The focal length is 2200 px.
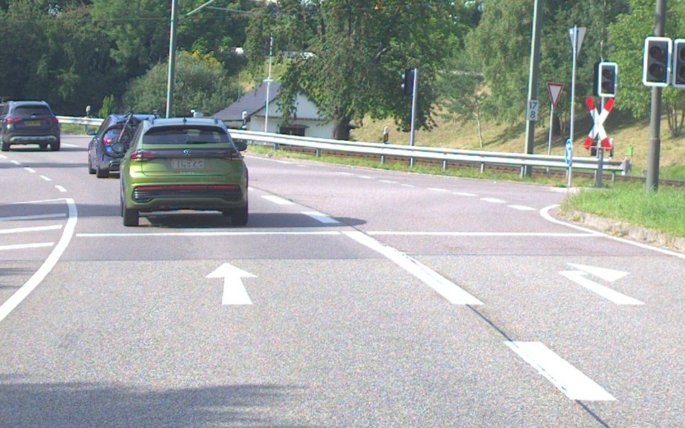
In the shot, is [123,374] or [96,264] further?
[96,264]

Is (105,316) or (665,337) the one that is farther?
(105,316)

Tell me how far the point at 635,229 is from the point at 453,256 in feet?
19.7

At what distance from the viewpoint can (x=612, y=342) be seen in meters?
14.9

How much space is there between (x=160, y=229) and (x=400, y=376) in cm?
1586

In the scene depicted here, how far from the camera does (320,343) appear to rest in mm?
14685

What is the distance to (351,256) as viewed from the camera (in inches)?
914

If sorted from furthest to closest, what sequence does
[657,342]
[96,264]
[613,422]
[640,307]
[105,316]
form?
[96,264] → [640,307] → [105,316] → [657,342] → [613,422]

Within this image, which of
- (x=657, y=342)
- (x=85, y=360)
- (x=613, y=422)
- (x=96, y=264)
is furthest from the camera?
(x=96, y=264)

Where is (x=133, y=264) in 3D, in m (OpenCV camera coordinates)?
(-2.08, 0.50, 22.02)

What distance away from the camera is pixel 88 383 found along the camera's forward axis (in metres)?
12.4

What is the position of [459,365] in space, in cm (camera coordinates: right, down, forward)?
(71, 92, 1344)

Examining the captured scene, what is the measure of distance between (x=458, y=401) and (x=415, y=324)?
160 inches

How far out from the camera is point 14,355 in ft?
45.5

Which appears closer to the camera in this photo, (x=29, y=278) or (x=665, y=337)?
(x=665, y=337)

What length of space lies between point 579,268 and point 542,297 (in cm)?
335

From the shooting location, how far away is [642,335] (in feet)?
49.9

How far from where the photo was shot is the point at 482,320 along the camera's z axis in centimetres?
1628

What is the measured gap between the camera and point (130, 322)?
52.5 feet

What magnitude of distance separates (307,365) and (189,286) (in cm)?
600

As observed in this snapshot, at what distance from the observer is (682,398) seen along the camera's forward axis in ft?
39.6

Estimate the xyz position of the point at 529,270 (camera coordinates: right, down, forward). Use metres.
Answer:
(1.83, 0.55, 21.50)

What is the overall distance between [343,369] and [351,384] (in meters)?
0.84
